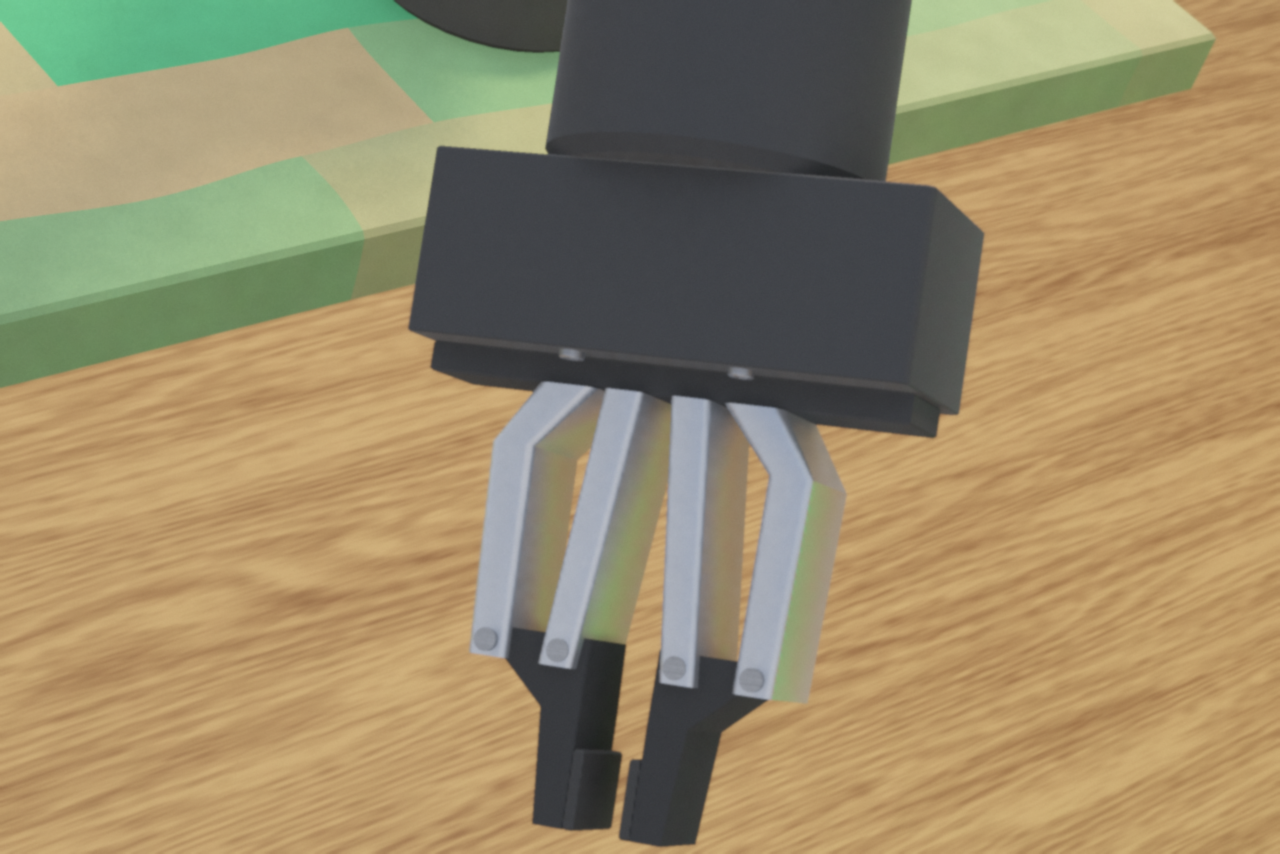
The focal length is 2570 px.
Seen from the camera, the spot at (847, 361) lies at a depth of 46 centimeters.
Seen from the camera, the spot at (1072, 653) lies at a depth of 212 centimeters.
Seen from the camera, the spot at (866, 432) lies at a depth of 226 centimeters.
Seen from the camera, the spot at (1061, 284) lies at a depth of 252 centimeters.
Seen from the camera, the spot at (935, 407) lies at a depth of 49 centimeters.
